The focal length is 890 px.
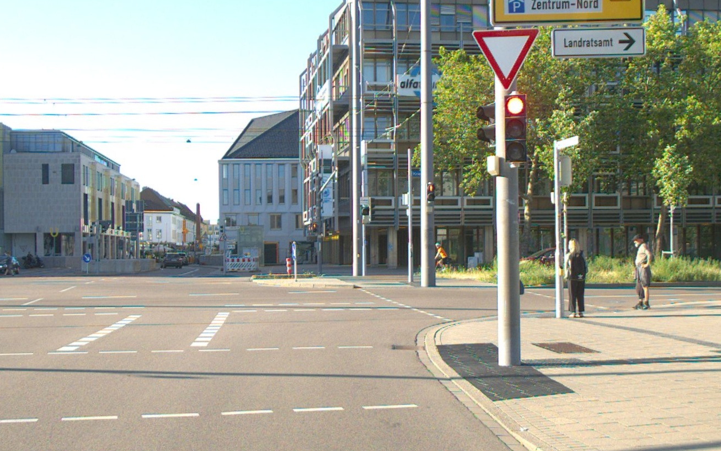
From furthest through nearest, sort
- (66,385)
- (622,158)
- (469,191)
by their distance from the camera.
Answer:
(469,191) → (622,158) → (66,385)

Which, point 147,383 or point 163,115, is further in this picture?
point 163,115

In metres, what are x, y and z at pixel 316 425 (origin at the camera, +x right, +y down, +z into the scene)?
(-0.38, 1.64, 7.63)

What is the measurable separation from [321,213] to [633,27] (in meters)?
56.0

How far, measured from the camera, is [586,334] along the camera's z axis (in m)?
14.8

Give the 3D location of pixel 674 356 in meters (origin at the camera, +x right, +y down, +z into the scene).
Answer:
(4.09, 1.63, 11.78)

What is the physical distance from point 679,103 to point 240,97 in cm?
3350

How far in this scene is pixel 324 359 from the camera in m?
11.9

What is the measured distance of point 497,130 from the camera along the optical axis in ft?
190

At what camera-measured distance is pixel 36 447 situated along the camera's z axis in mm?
6607

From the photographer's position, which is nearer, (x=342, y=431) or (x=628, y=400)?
(x=342, y=431)

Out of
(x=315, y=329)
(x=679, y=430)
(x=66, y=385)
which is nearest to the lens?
(x=679, y=430)

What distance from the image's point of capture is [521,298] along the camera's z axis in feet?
81.1

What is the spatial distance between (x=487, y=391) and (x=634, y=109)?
183 feet

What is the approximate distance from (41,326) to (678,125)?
49.1m

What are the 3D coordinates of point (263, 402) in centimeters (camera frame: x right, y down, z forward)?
(-94, 164, 859)

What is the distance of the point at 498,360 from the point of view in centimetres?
1172

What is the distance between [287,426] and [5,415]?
2.56 meters

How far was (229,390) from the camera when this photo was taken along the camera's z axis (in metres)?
9.31

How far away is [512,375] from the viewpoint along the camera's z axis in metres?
10.4

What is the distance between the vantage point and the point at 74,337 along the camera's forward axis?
14.6 metres

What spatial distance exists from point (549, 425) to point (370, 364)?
4.08 metres

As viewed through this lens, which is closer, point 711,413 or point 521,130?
point 711,413
